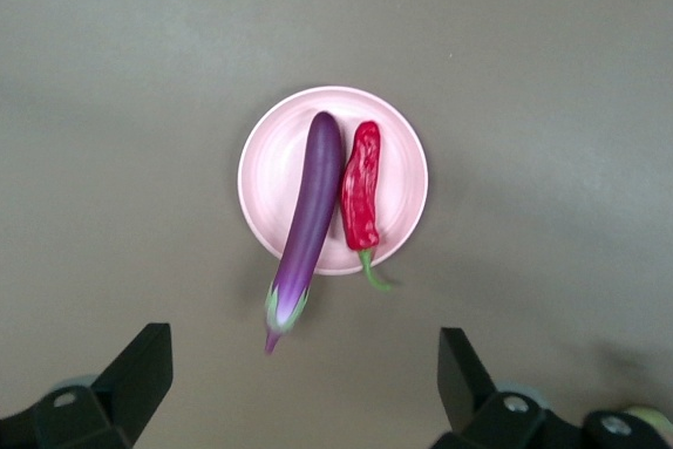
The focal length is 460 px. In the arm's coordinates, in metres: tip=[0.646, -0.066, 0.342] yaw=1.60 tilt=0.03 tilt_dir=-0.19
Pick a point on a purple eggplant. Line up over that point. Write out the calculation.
Purple eggplant: at (310, 212)
Where the gripper would land: (326, 209)
Error right in the picture ~ -0.017 m
Error up in the picture ~ -0.003 m
Picture right, in the arm's axes = (cos(yaw), sin(yaw)) = (cos(1.60), sin(1.60)) = (-0.029, 1.000)
Picture up, in the arm's axes = (-sin(yaw), cos(yaw)) = (-1.000, -0.029)
Move = error right * picture right + error up * picture up = -0.017 * (-0.029, 1.000) + (-0.003) * (-1.000, -0.029) = (0.003, -0.017) m
Target = tip + move = (0.646, -0.066) + (0.003, -0.017) = (0.649, -0.083) m
Length of the move = sqrt(0.003**2 + (-0.017)**2) = 0.017 m
Lined up already (within 0.02 m)? 0.017 < 0.02, so yes
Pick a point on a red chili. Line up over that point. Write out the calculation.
Red chili: at (360, 188)
Where the gripper would land: (326, 209)
Error right in the picture ~ 0.035 m
Error up in the picture ~ 0.019 m
Picture right, in the arm's axes = (cos(yaw), sin(yaw)) = (cos(1.60), sin(1.60)) = (-0.029, 1.000)
Picture up, in the arm's axes = (-sin(yaw), cos(yaw)) = (-1.000, -0.029)
Move = error right * picture right + error up * picture up = 0.035 * (-0.029, 1.000) + 0.019 * (-1.000, -0.029) = (-0.020, 0.034) m
Target = tip + move = (0.646, -0.066) + (-0.020, 0.034) = (0.626, -0.032) m
Length of the move = sqrt((-0.020)**2 + 0.034**2) = 0.039 m
Lined up already (within 0.02 m)? 0.039 >= 0.02, so no
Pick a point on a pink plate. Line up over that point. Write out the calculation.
Pink plate: at (273, 170)
Where the gripper would land: (326, 209)
Error right in the picture ~ -0.058 m
Error up in the picture ~ 0.036 m
Picture right, in the arm's axes = (cos(yaw), sin(yaw)) = (cos(1.60), sin(1.60)) = (-0.029, 1.000)
Picture up, in the arm's axes = (-sin(yaw), cos(yaw)) = (-1.000, -0.029)
Move = error right * picture right + error up * picture up = -0.058 * (-0.029, 1.000) + 0.036 * (-1.000, -0.029) = (-0.034, -0.059) m
Target = tip + move = (0.646, -0.066) + (-0.034, -0.059) = (0.612, -0.125) m
Length of the move = sqrt((-0.034)**2 + (-0.059)**2) = 0.068 m
Lined up already (within 0.02 m)? 0.068 >= 0.02, so no
